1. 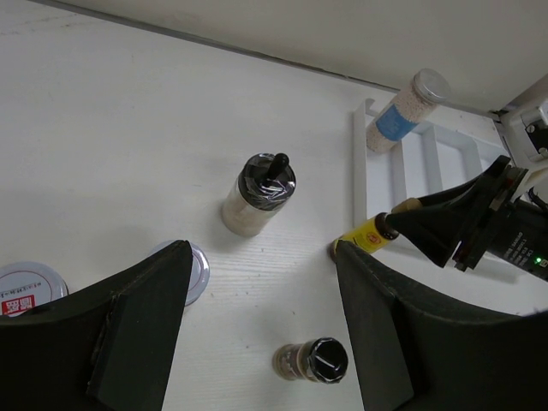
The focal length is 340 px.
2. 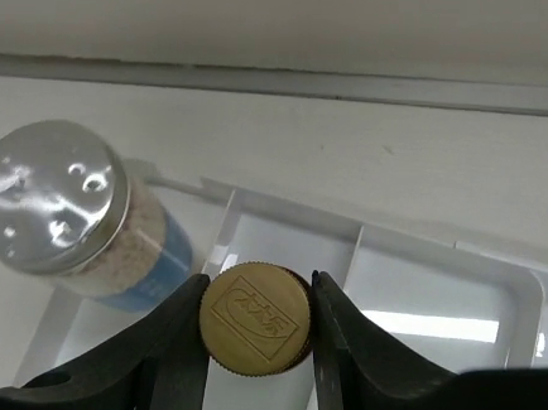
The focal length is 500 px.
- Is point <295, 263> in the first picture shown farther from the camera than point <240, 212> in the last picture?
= Yes
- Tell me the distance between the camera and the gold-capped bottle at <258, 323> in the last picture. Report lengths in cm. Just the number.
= 12.0
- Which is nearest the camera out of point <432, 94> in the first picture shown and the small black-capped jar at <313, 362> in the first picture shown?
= small black-capped jar at <313, 362> in the first picture shown
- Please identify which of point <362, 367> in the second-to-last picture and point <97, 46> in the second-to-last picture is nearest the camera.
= point <362, 367> in the second-to-last picture
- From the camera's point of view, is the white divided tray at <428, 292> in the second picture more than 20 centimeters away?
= Yes
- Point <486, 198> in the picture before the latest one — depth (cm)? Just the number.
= 27.8
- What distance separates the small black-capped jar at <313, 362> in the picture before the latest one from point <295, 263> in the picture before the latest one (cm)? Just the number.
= 16.6
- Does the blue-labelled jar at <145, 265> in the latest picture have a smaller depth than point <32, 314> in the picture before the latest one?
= No
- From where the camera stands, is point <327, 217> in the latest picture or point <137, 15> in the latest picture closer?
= point <327, 217> in the latest picture
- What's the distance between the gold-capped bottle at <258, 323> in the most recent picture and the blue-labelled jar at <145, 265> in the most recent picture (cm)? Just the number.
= 11.7
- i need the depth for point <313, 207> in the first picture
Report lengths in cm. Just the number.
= 50.6
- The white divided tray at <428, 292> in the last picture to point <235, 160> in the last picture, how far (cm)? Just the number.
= 15.4
